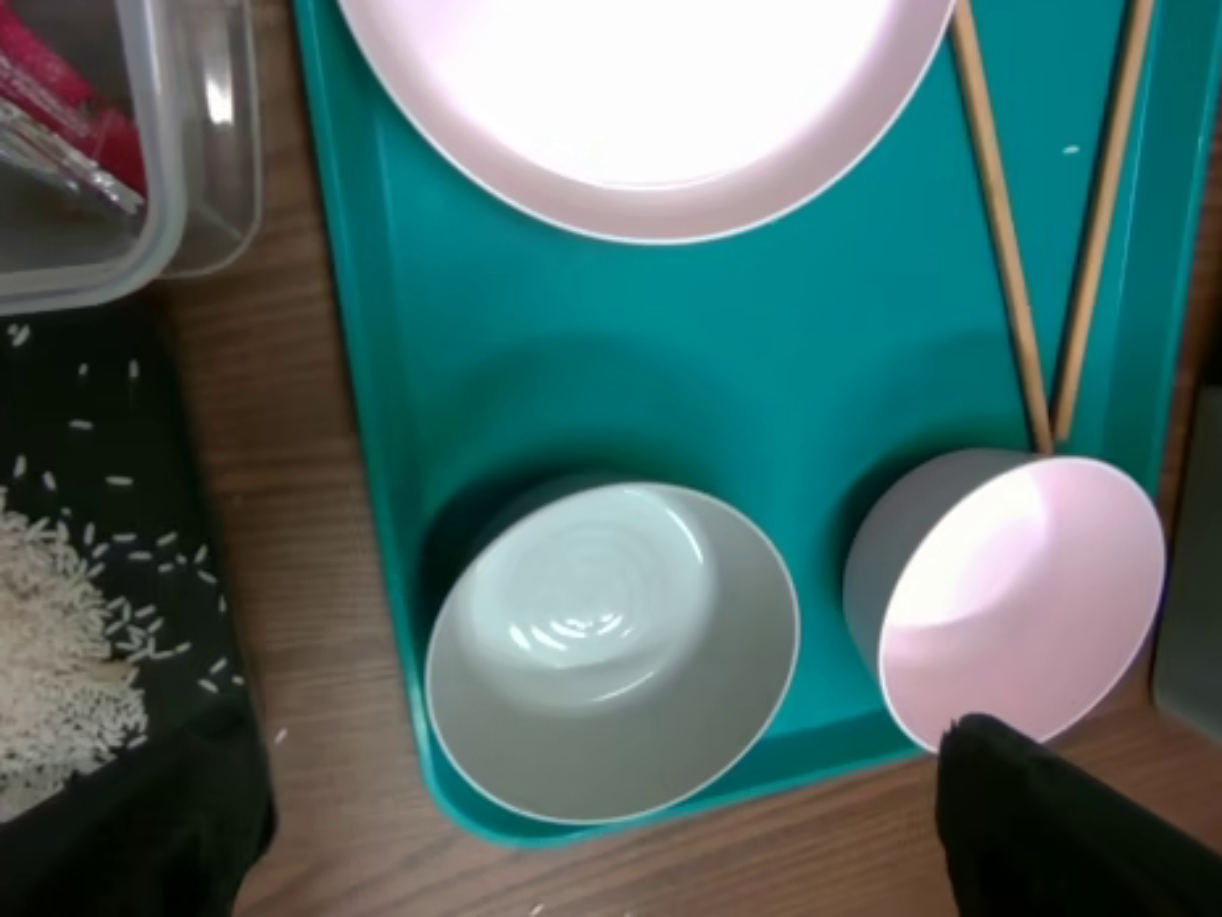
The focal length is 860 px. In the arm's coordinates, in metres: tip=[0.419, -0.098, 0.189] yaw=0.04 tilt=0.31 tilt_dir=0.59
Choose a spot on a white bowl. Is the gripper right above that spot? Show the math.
White bowl: pixel (612, 652)
Spot straight below the gripper: (444, 381)
Offset right in the image ≈ 0.056 m
Offset up in the image ≈ -0.105 m
Image right, in the arm's axes = (cos(yaw), sin(yaw)) = (cos(0.04), sin(0.04)) = (0.999, 0.040)
Image up, in the arm's axes = (-sin(yaw), cos(yaw)) = (-0.040, 0.999)
Move = offset right × image right + offset up × image up = 0.056 × (0.999, 0.040) + (-0.105) × (-0.040, 0.999) = (0.060, -0.103) m
Target = tip + move = (0.419, -0.098) + (0.060, -0.103) = (0.479, -0.201) m
Distance to move = √(0.060² + (-0.103)²) = 0.119 m
Lined up (within 0.02 m)? 0.119 ≥ 0.02, so no
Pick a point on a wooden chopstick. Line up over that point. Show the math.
Wooden chopstick: pixel (1139, 48)
Spot straight below the gripper: (444, 381)
Offset right in the image ≈ 0.239 m
Offset up in the image ≈ 0.107 m
Image right, in the arm's axes = (cos(yaw), sin(yaw)) = (cos(0.04), sin(0.04)) = (0.999, 0.040)
Image up, in the arm's axes = (-sin(yaw), cos(yaw)) = (-0.040, 0.999)
Move = offset right × image right + offset up × image up = 0.239 × (0.999, 0.040) + 0.107 × (-0.040, 0.999) = (0.234, 0.116) m
Target = tip + move = (0.419, -0.098) + (0.234, 0.116) = (0.653, 0.018) m
Distance to move = √(0.234² + 0.116²) = 0.261 m
Already lined up (within 0.02 m)? 0.261 ≥ 0.02, so no
